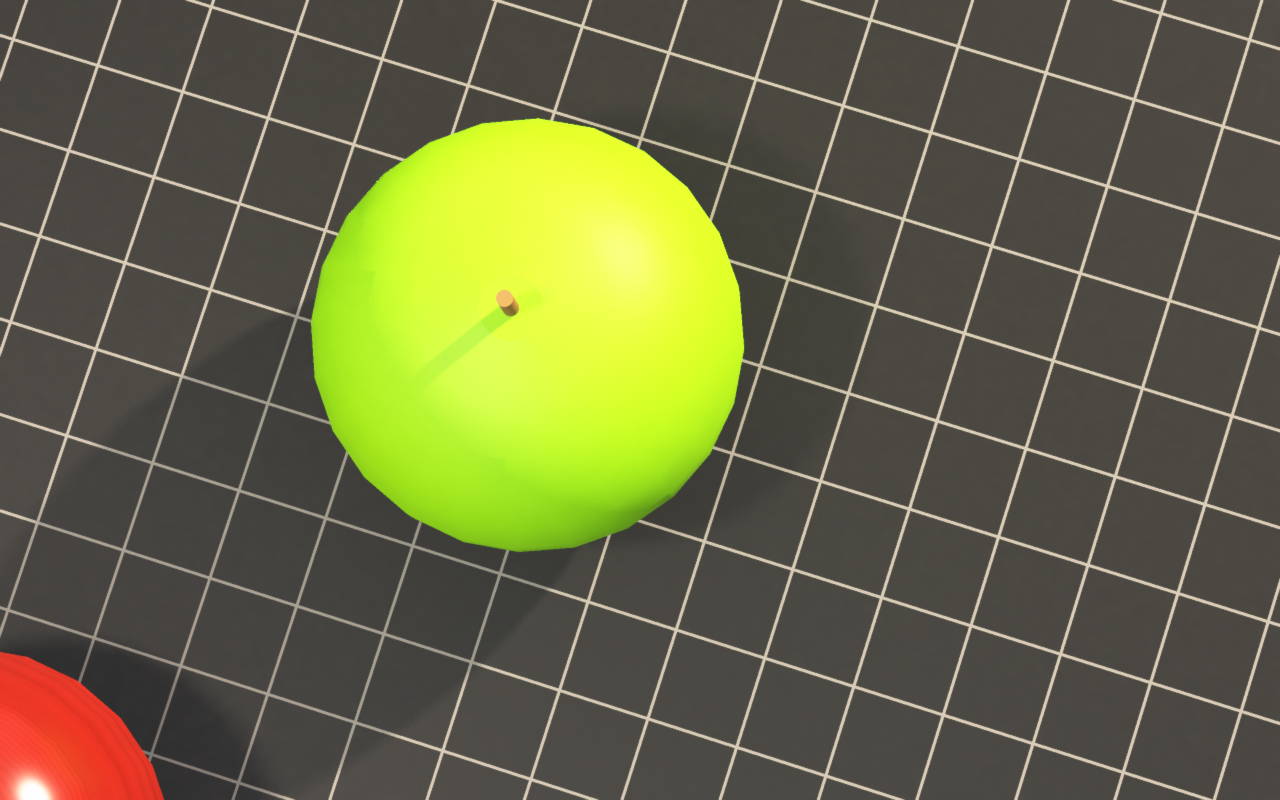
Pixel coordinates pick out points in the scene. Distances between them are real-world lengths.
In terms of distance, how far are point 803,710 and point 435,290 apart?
0.327ft

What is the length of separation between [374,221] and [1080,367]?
12.1 cm

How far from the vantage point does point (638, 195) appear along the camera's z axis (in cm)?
51.6

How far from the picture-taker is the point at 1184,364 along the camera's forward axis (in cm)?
56.1

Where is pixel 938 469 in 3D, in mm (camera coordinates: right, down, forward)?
(48, 11, 561)

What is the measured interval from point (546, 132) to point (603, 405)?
0.045 metres

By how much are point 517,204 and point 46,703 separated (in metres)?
0.102

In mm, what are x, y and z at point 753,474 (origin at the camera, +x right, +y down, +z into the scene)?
(18, 12, 562)

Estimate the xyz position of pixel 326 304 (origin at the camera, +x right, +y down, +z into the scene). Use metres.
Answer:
(-0.047, -0.014, 0.523)

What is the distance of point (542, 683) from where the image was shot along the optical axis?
0.560 m

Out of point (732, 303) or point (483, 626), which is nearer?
point (732, 303)

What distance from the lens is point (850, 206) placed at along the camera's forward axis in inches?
22.29

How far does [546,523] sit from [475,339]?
3.2cm

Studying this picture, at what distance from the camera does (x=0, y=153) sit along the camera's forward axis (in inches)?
22.62

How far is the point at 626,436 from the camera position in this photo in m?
0.511

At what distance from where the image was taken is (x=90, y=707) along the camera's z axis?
1.725ft

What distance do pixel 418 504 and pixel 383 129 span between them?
0.078 m

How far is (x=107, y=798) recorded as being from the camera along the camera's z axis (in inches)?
20.24

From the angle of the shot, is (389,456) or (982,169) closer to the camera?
(389,456)

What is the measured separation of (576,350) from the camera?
505 millimetres
